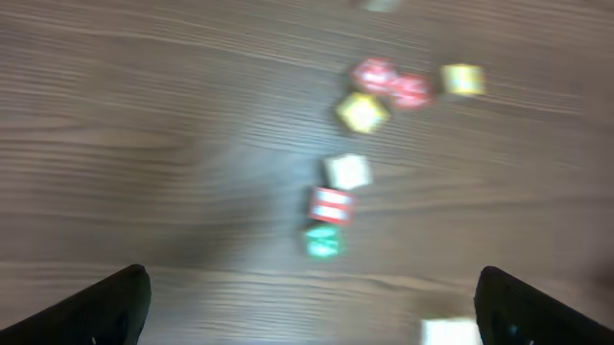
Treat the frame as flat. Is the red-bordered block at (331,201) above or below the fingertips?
above

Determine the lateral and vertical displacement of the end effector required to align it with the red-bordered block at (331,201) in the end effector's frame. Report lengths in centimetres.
right: 2.2 centimetres, then down: 8.2 centimetres

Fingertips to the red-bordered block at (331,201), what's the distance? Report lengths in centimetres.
20.2 centimetres

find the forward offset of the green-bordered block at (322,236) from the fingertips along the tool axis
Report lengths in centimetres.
16.7 centimetres

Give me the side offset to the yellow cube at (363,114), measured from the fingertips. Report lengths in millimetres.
right: 54 millimetres

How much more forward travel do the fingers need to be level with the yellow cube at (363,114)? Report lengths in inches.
8.9 inches

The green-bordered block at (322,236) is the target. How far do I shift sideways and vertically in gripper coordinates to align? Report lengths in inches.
right: 0.6 inches, then down: 4.4 inches

